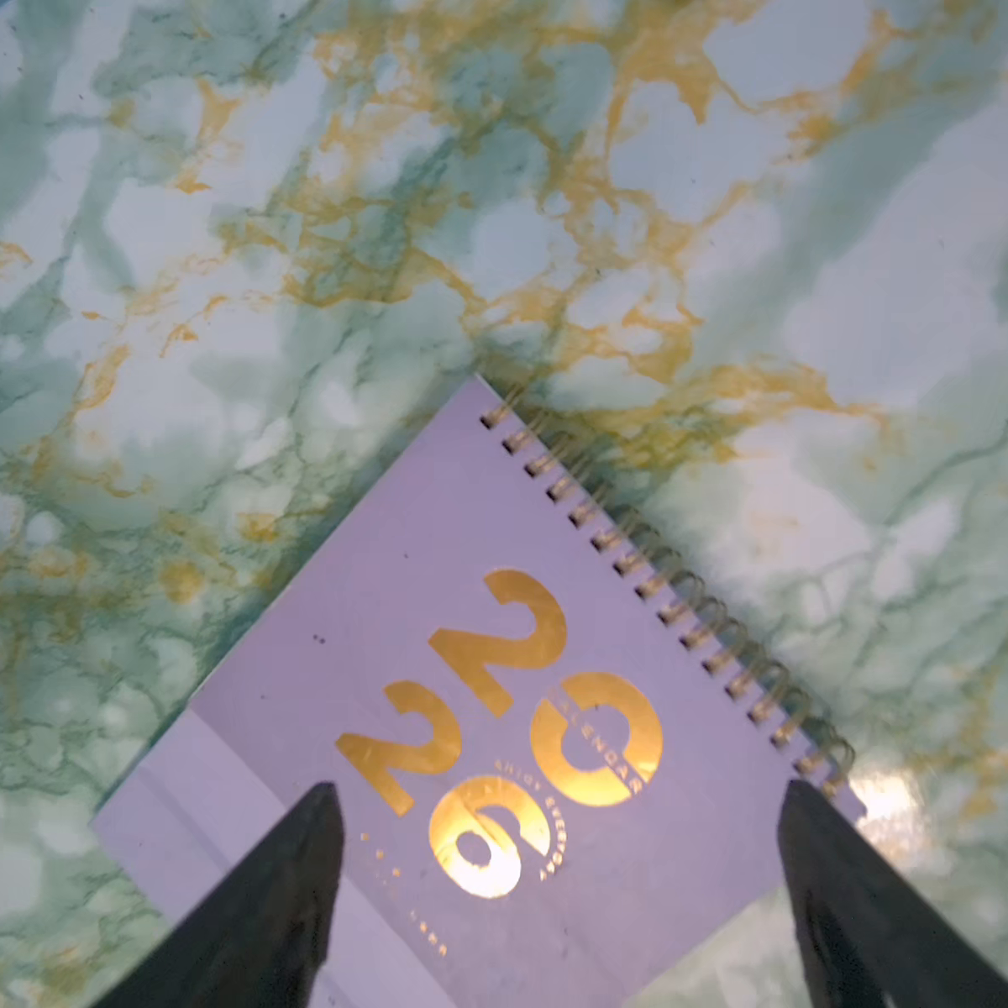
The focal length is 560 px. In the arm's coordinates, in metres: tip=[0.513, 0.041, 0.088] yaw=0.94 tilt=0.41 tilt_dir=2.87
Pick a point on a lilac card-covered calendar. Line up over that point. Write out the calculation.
Lilac card-covered calendar: at (494, 663)
Spot straight below the gripper: (583, 667)
Gap right in the picture: about -0.026 m
Gap up in the picture: about 0.000 m
Picture right, in the arm's axes = (cos(yaw), sin(yaw)) = (cos(0.94), sin(0.94)) = (0.590, 0.808)
Picture up, in the arm's axes = (-sin(yaw), cos(yaw)) = (-0.808, 0.590)
Move = gap right * picture right + gap up * picture up = -0.026 * (0.590, 0.808) + 0.000 * (-0.808, 0.590) = (-0.015, -0.021) m
Target = tip + move = (0.513, 0.041) + (-0.015, -0.021) = (0.498, 0.020) m
Distance to move = sqrt((-0.015)^2 + (-0.021)^2) = 0.026 m
Lined up before the move (within 0.02 m)? 0.026 >= 0.02, so no
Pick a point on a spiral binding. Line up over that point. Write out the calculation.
Spiral binding: at (741, 653)
Spot straight below the gripper: (583, 667)
Gap right in the picture: about 0.044 m
Gap up in the picture: about 0.005 m
Picture right, in the arm's axes = (cos(yaw), sin(yaw)) = (cos(0.94), sin(0.94)) = (0.590, 0.808)
Picture up, in the arm's axes = (-sin(yaw), cos(yaw)) = (-0.808, 0.590)
Move = gap right * picture right + gap up * picture up = 0.044 * (0.590, 0.808) + 0.005 * (-0.808, 0.590) = (0.022, 0.039) m
Target = tip + move = (0.513, 0.041) + (0.022, 0.039) = (0.535, 0.080) m
Distance to move = sqrt(0.022^2 + 0.039^2) = 0.045 m
Lined up before the move (within 0.02 m)? 0.045 >= 0.02, so no
